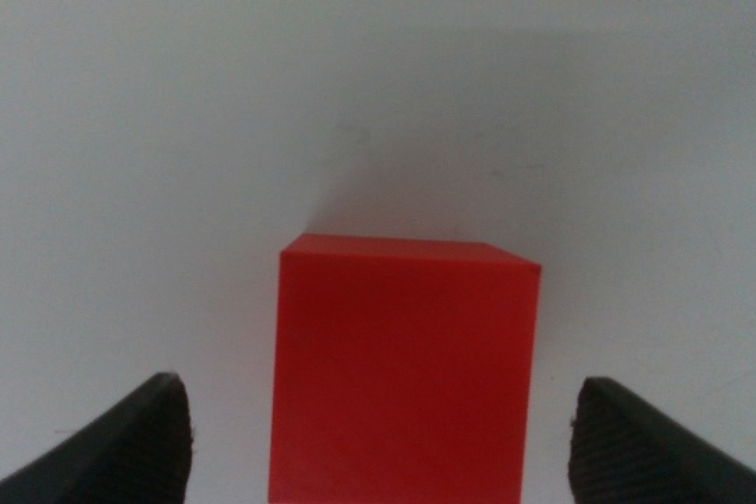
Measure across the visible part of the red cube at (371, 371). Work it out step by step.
Real size ≈ 5.1 cm
Edges: (276, 367), (528, 380)
Size in the image = √((528 − 276)² + (380 − 367)²) = 252 px
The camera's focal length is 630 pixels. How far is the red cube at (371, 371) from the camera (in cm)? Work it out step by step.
Distance from the camera = focal length × real size ÷ size in the image = 630 × 5.1 ÷ 252 = 12.8 cm
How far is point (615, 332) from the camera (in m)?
0.17
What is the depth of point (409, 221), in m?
0.17
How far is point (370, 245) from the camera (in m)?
0.14
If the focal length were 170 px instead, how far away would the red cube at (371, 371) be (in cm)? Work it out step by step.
Distance from the camera = focal length × real size ÷ size in the image = 170 × 5.1 ÷ 252 = 3.4 cm
